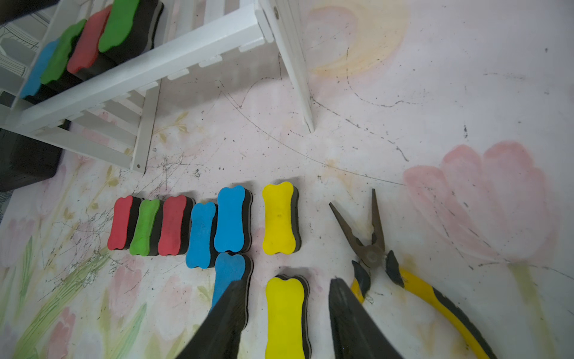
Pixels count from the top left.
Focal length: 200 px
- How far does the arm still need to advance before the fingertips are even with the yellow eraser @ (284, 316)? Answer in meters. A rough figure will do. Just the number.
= 0.05
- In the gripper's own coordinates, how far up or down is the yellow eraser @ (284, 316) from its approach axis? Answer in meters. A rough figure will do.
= 0.10 down
